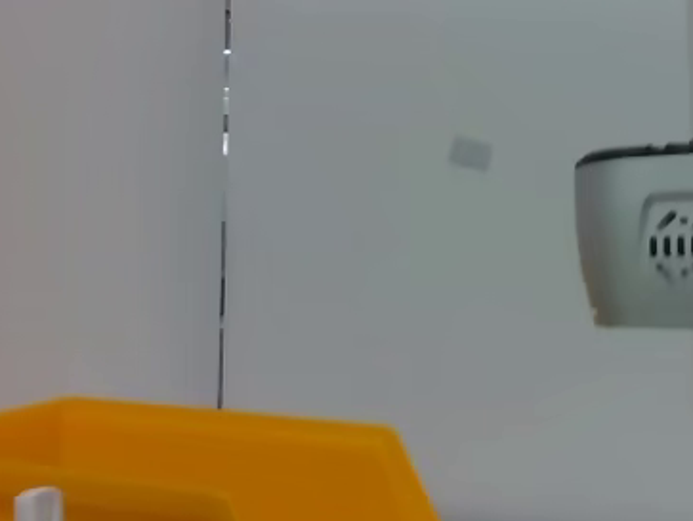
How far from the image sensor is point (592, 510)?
81.7 cm

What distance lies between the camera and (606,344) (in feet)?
2.651

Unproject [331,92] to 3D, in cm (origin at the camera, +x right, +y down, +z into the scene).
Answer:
(-1.2, -12.7, 87.7)

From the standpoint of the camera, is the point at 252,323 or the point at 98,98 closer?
the point at 98,98

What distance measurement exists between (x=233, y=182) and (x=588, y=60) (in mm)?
290

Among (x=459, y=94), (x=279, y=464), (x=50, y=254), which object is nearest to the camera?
(x=279, y=464)

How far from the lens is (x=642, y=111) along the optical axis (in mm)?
791

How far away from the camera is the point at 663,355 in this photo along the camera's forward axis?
0.794 meters

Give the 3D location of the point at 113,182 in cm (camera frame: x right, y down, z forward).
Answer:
(-15.6, -5.3, 79.1)

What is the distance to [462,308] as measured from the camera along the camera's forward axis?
0.846 meters

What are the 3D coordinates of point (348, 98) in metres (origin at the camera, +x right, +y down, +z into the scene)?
(0.001, -0.122, 0.872)

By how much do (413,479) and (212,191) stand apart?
0.435 meters

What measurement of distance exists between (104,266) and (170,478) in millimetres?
258

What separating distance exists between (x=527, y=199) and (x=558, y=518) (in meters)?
0.227

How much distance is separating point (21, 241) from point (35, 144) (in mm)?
60

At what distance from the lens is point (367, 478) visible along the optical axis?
0.519 meters

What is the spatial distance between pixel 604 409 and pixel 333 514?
1.112 feet

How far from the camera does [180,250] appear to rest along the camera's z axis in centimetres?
86.7

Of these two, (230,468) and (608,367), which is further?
(608,367)

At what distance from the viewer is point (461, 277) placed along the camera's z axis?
0.845 metres

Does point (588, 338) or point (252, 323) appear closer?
point (588, 338)

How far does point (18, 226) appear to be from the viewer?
711 millimetres

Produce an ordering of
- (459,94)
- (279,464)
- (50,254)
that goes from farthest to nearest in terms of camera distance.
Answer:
(459,94), (50,254), (279,464)
